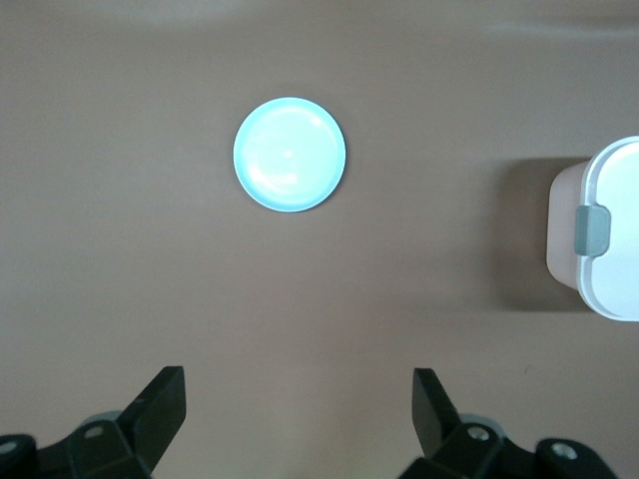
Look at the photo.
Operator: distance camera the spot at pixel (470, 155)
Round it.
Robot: Close to 64 centimeters.
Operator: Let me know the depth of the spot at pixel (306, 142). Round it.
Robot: Maybe 64 centimeters.
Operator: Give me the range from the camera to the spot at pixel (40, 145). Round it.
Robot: 67 centimeters from the camera.
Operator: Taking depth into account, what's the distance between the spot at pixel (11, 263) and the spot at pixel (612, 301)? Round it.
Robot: I'd say 96 centimeters.
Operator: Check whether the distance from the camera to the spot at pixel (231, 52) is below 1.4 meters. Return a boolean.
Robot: true
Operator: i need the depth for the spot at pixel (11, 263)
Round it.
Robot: Its depth is about 69 centimeters.
